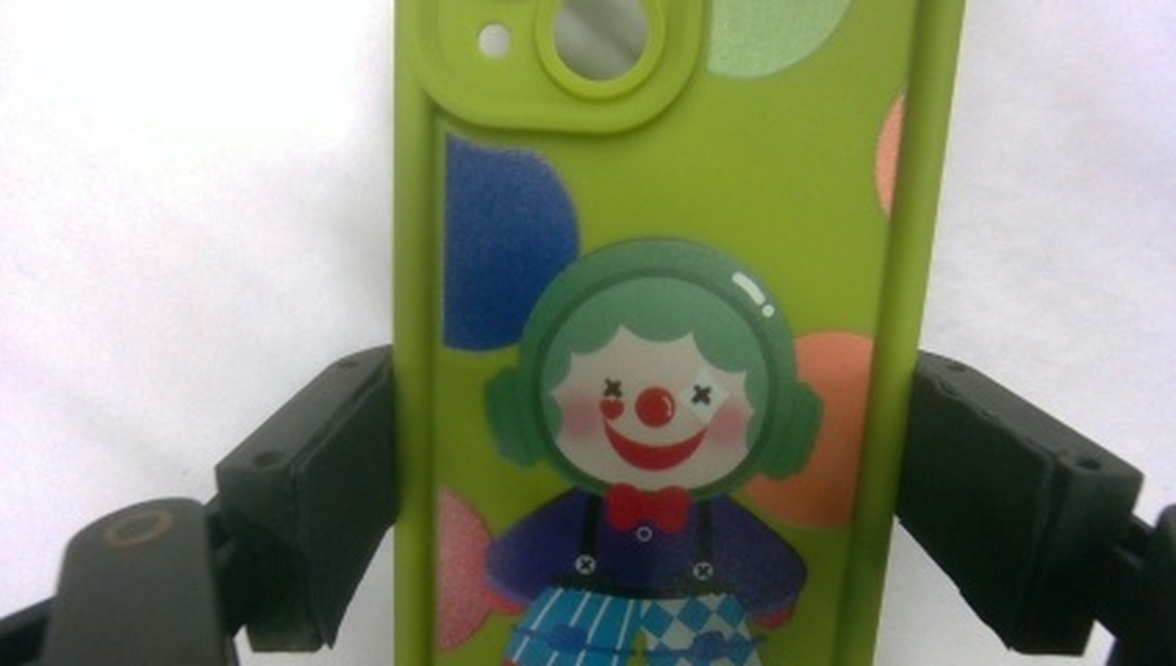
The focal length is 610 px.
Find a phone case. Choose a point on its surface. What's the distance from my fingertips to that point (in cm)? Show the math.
Where the fingertips would meet: at (634, 368), depth ≈ 11.2 cm
Phone case: at (667, 206), depth ≈ 7.6 cm
Ahead = object depth - fingertip depth = 7.6 - 11.2 = -3.6 cm
Right of the fingertips ≈ 0.1 cm
Down from the fingertips ≈ -2.2 cm
Straight-line distance = √(ahead² + right² + down²) = √((-3.6)² + 0.1² + (-2.2)²) = 4.2 cm
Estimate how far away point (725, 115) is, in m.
0.074
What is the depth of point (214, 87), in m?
0.109
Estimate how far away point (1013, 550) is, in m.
0.065
